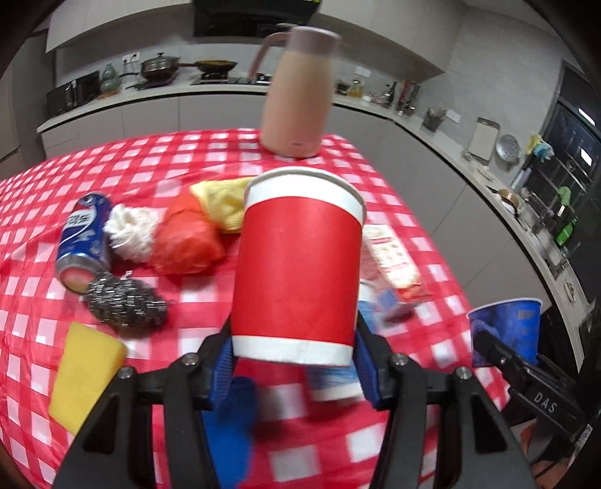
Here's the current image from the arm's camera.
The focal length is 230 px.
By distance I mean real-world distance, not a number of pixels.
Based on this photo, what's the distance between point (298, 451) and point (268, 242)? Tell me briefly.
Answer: 0.160 meters
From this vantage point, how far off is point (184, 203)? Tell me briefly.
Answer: Estimated at 0.212 meters.
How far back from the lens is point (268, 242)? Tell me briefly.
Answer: Maybe 0.096 meters.
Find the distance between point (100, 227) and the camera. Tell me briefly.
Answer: 0.166 meters.
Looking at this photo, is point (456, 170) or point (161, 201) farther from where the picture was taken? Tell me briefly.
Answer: Point (456, 170) is deeper.
